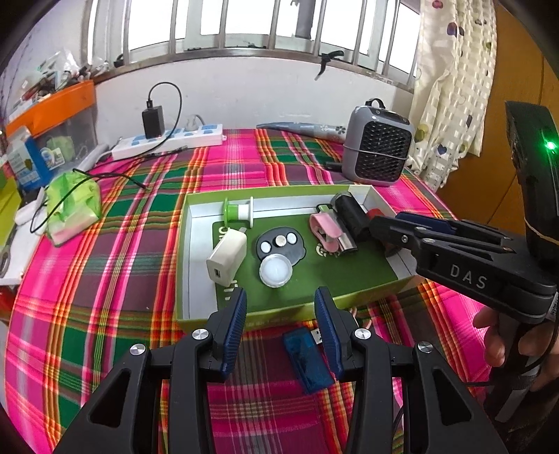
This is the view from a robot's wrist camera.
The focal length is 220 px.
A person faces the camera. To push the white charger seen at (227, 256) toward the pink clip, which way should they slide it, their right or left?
left
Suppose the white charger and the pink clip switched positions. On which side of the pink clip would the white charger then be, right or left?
right
